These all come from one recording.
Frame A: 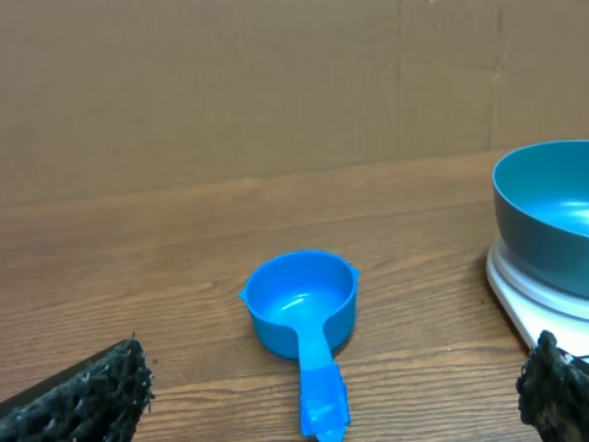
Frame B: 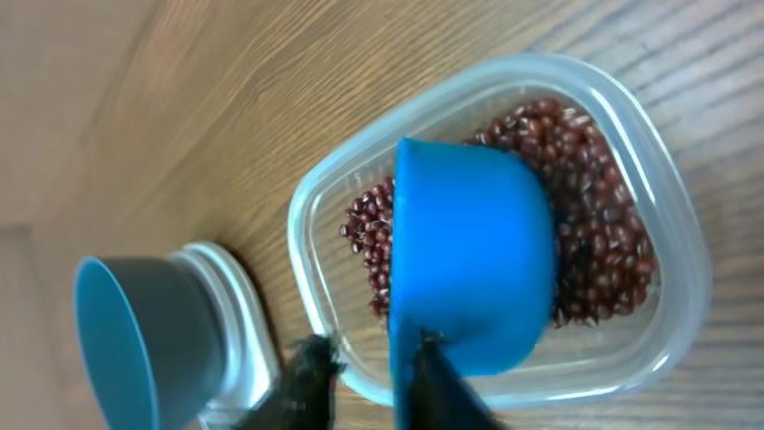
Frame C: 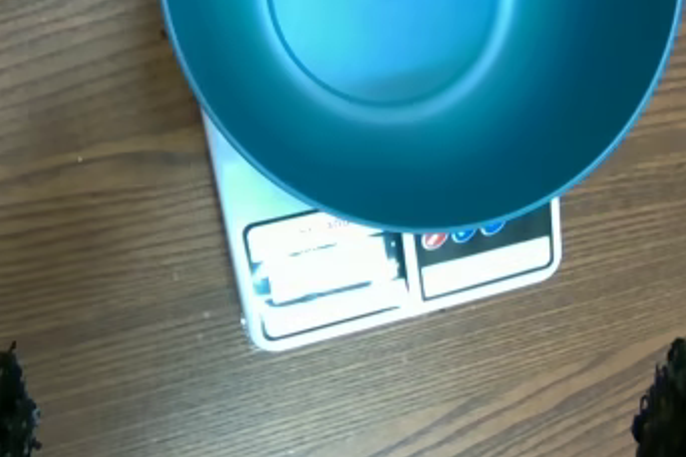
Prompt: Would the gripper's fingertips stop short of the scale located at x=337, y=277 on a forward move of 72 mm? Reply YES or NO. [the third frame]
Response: YES

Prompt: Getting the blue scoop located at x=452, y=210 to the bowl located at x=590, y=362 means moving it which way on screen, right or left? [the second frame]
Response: right

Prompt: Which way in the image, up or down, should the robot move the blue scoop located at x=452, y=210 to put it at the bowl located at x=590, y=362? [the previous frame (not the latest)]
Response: down

